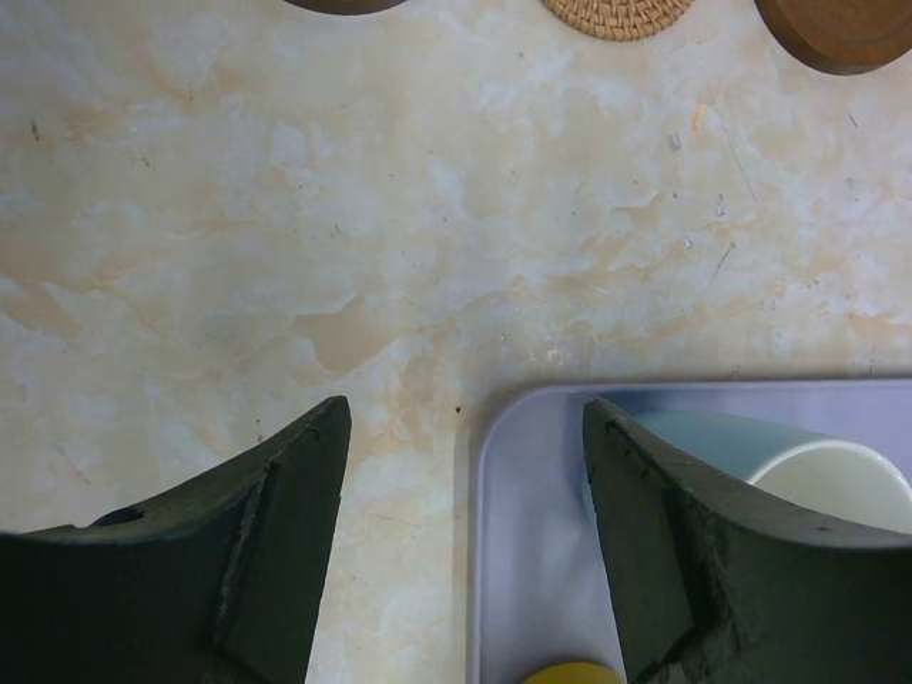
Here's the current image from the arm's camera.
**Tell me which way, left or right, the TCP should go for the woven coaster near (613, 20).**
Looks like right.

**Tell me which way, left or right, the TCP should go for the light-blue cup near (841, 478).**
Looks like right.

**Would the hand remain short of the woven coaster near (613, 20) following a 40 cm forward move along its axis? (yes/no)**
no

